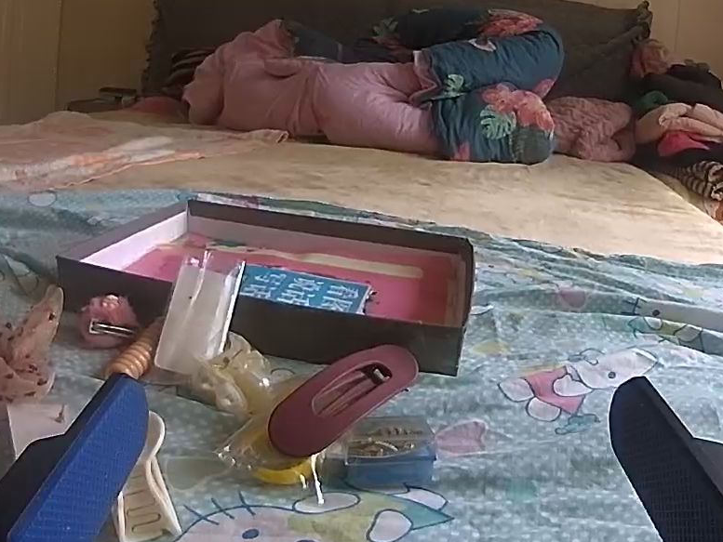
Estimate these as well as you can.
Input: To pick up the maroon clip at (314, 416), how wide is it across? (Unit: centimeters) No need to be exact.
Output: 3 centimetres
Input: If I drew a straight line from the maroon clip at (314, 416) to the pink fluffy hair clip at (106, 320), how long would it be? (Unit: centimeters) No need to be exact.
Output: 16 centimetres
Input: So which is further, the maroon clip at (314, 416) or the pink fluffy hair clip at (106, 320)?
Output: the pink fluffy hair clip
